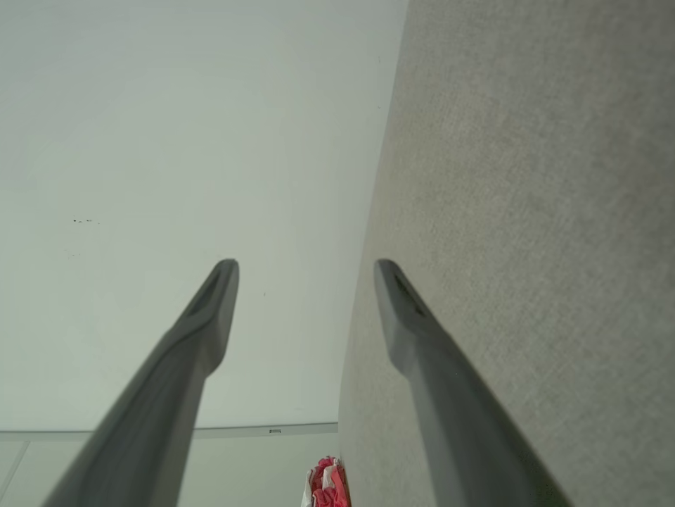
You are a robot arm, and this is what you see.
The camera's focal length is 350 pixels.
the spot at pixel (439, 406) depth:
7 cm.
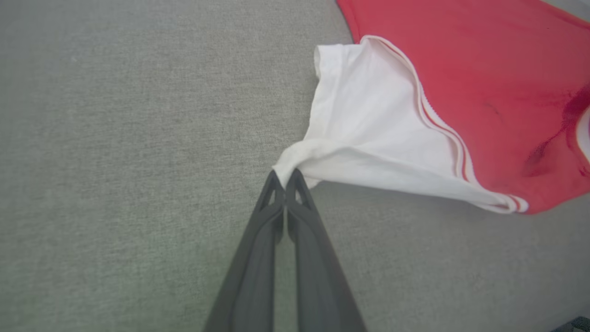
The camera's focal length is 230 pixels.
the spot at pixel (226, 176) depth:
14 cm.
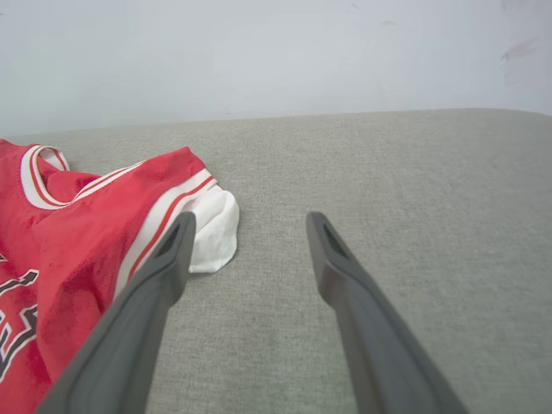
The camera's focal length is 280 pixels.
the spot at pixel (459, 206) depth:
22 cm.
